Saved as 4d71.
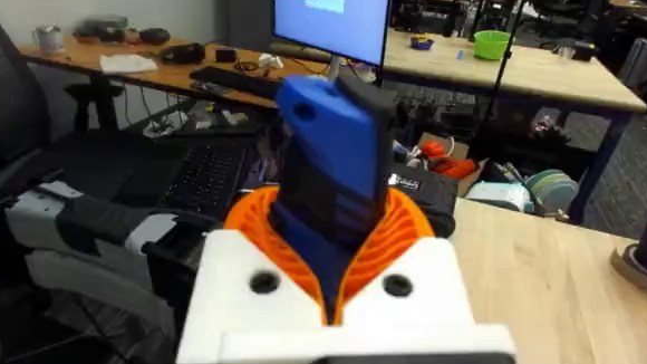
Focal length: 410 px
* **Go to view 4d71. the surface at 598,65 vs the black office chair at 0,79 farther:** surface at 598,65
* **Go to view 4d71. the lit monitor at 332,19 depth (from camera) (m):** 1.59
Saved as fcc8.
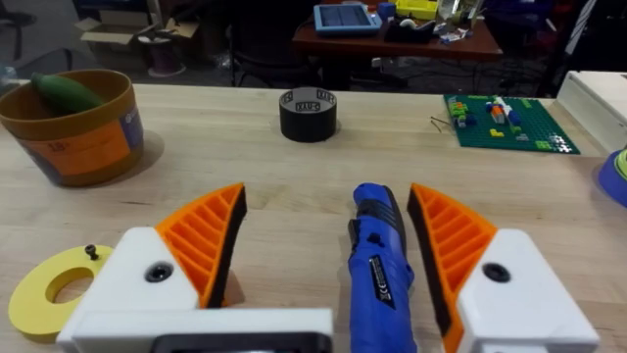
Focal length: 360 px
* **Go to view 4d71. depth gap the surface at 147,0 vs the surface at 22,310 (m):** 1.23
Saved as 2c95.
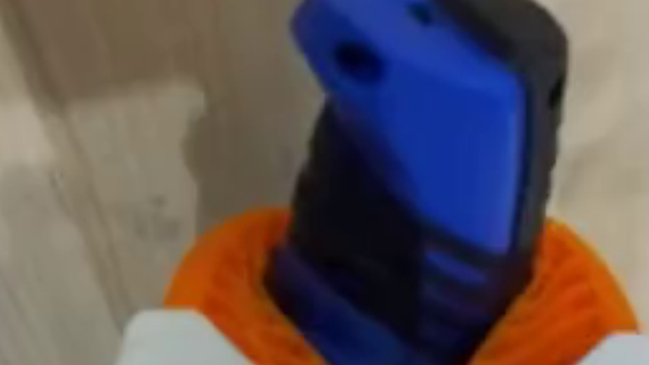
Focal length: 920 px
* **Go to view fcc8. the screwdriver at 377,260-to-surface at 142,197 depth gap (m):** 0.12
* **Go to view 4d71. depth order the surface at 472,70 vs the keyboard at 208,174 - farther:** surface at 472,70
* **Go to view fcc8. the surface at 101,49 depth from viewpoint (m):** 2.96
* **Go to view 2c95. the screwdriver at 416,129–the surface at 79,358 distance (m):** 0.17
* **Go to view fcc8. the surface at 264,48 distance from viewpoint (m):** 1.85
